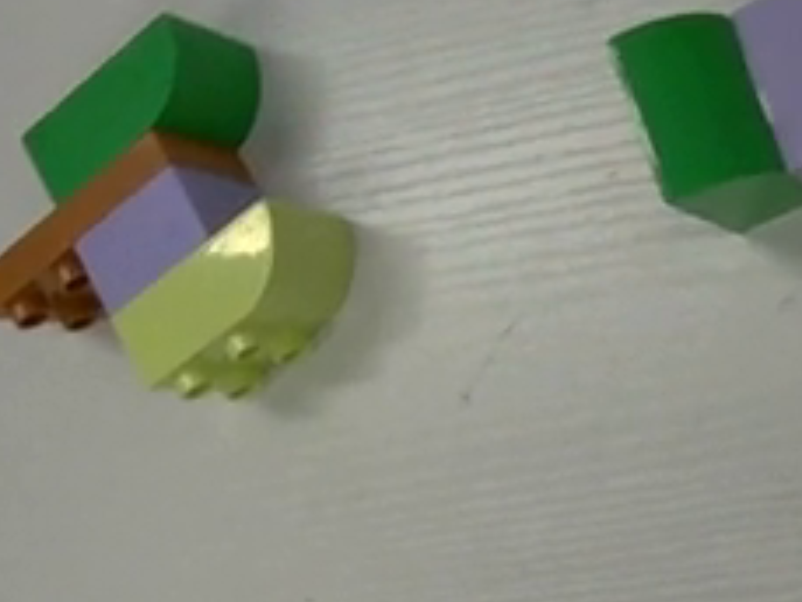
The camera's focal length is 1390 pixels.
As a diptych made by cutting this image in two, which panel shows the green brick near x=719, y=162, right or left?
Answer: right
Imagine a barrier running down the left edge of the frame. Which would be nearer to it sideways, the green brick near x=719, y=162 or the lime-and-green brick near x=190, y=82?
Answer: the lime-and-green brick
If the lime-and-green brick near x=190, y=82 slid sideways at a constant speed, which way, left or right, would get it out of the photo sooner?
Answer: left
